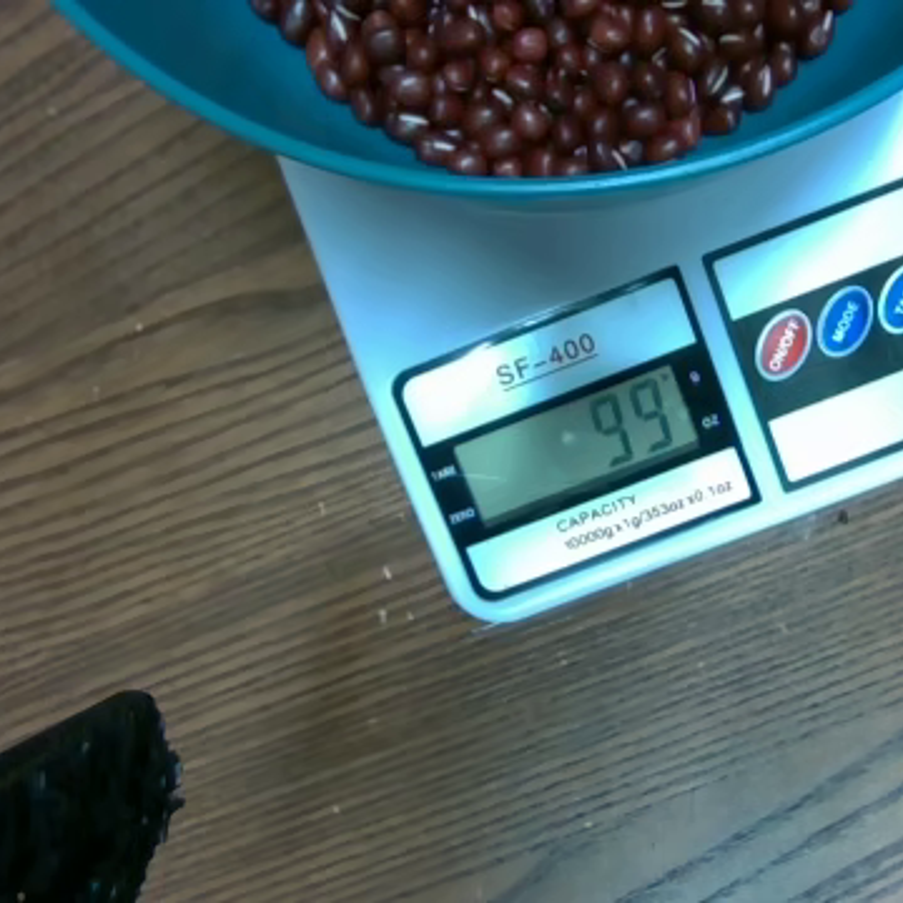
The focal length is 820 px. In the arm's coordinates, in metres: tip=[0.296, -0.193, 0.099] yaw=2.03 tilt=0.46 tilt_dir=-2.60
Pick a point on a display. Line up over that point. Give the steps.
Display: at (620, 427)
Where the gripper would land: (581, 603)
Offset right in the image: about 0.009 m
Offset up in the image: about 0.040 m
Image right, in the arm's axes = (cos(yaw), sin(yaw)) = (cos(2.03), sin(2.03)) = (-0.443, 0.896)
Image up, in the arm's axes = (-sin(yaw), cos(yaw)) = (-0.896, -0.443)
Move = offset right * image right + offset up * image up = 0.009 * (-0.443, 0.896) + 0.040 * (-0.896, -0.443) = (-0.040, -0.010) m
Goal = tip + move = (0.296, -0.193) + (-0.040, -0.010) = (0.256, -0.203) m
Distance to move = sqrt((-0.040)^2 + (-0.010)^2) = 0.041 m
Lined up already (within 0.02 m)? 0.041 >= 0.02, so no
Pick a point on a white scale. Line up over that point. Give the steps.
White scale: at (670, 364)
Where the gripper would land: (581, 603)
Offset right in the image: about 0.020 m
Offset up in the image: about 0.054 m
Image right, in the arm's axes = (cos(yaw), sin(yaw)) = (cos(2.03), sin(2.03)) = (-0.443, 0.896)
Image up, in the arm's axes = (-sin(yaw), cos(yaw)) = (-0.896, -0.443)
Move = offset right * image right + offset up * image up = 0.020 * (-0.443, 0.896) + 0.054 * (-0.896, -0.443) = (-0.057, -0.006) m
Goal = tip + move = (0.296, -0.193) + (-0.057, -0.006) = (0.239, -0.199) m
Distance to move = sqrt((-0.057)^2 + (-0.006)^2) = 0.057 m
Lined up already (within 0.02 m)? 0.057 >= 0.02, so no
